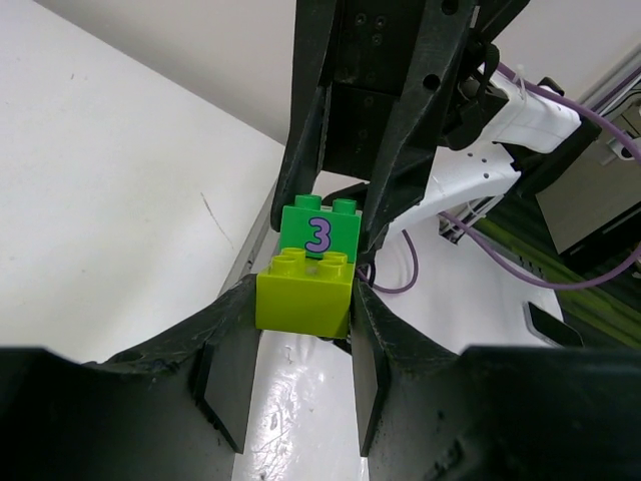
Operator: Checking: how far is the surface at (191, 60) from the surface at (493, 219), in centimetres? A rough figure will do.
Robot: 248 centimetres
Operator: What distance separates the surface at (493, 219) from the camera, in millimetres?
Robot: 2722 millimetres
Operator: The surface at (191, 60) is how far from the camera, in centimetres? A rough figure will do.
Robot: 70 centimetres
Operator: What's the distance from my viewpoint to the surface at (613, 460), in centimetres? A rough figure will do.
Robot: 3 centimetres
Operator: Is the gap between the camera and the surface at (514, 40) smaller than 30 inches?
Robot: Yes
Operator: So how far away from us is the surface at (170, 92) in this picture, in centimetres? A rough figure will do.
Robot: 66 centimetres
